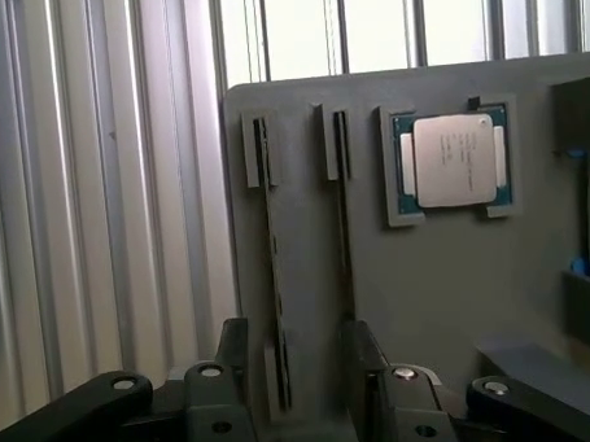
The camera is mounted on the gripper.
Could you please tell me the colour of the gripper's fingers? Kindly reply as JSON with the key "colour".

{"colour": "black"}

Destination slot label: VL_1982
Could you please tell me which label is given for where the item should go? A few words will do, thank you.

Slot label VL_1982

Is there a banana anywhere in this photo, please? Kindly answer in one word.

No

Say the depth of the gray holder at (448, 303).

The distance between the camera and the gray holder at (448, 303) comes out to 265 millimeters.

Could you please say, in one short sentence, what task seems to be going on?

A gripper seems to be handling computer parts kept in holders on a gray board.

